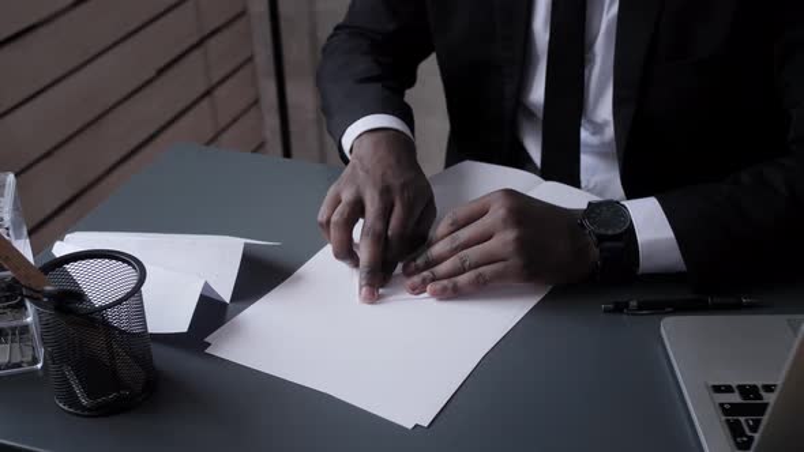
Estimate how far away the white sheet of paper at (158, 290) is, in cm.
85.4
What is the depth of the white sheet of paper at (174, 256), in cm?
93.9
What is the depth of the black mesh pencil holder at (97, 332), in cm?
72.6
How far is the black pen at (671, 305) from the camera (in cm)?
85.4
